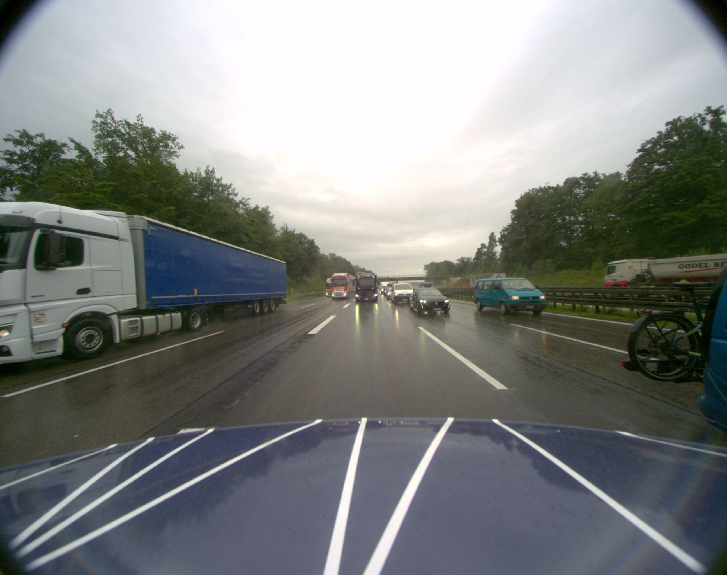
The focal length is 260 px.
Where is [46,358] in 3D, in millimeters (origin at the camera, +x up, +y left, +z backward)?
(-1492, 6989, -5608)

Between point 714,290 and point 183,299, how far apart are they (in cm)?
1203

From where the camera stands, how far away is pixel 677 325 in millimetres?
2338

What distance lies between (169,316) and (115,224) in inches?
137

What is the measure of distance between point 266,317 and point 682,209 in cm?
5877

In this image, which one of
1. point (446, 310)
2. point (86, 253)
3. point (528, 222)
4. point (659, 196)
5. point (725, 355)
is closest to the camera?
point (725, 355)

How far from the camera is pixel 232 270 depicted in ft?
42.2

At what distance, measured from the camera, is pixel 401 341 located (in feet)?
25.6

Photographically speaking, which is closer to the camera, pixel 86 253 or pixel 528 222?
pixel 86 253

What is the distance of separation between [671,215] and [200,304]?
5491 centimetres

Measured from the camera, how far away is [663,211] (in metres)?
37.9

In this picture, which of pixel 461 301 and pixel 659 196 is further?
pixel 659 196

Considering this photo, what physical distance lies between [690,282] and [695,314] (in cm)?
33

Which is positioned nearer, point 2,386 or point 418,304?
point 2,386

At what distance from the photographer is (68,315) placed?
5885 mm

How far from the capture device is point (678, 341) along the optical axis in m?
2.31

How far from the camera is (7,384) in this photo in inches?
202

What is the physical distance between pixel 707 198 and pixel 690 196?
8.54 feet

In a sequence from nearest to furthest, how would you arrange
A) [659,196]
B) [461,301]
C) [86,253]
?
1. [86,253]
2. [461,301]
3. [659,196]

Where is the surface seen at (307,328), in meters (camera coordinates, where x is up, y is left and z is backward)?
(-1.63, 2.46, -10.91)

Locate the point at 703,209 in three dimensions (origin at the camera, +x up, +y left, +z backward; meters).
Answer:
(10.03, -42.29, -31.85)

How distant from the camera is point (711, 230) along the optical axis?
3774cm

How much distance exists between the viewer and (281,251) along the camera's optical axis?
1958 inches
